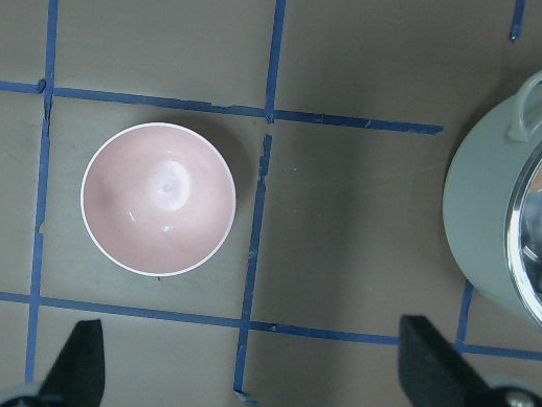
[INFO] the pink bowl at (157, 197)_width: 148mm
